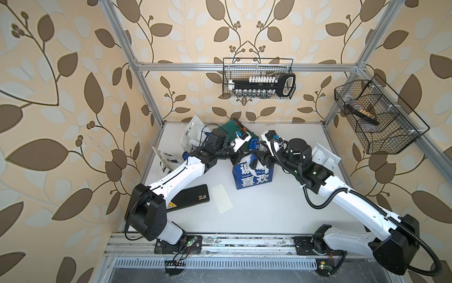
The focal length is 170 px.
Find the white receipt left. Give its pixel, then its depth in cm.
(223, 203), 88.1 cm
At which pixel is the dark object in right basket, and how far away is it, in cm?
(357, 113), 75.2 cm
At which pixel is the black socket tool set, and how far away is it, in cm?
(282, 85), 82.8 cm
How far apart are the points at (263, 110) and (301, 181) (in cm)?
73.3
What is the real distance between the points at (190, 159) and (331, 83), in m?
0.939
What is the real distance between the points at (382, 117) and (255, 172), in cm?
61.3
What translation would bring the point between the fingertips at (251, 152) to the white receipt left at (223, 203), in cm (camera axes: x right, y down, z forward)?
-12.9, 26.3, 10.2
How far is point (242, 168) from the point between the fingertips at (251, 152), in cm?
10.4
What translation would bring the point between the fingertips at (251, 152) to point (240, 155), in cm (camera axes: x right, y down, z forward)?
-5.4, 0.4, -9.1
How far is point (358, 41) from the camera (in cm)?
84.5
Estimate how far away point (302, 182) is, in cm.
53.6
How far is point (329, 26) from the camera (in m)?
0.801
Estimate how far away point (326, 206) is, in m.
0.490
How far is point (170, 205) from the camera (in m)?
0.846
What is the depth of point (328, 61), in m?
0.919
